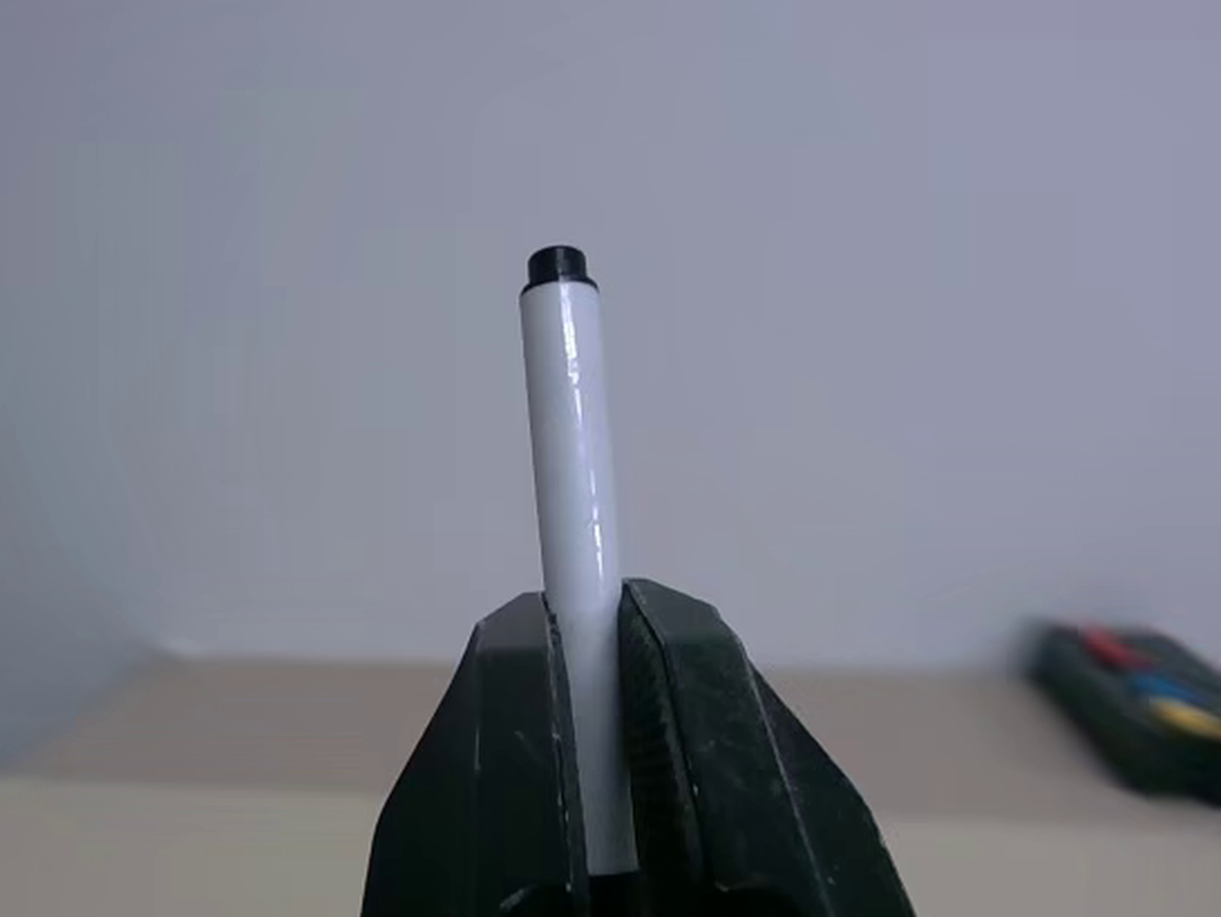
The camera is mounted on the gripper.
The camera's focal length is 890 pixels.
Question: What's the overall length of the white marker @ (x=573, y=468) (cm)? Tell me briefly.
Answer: It comes to about 6.8 cm.

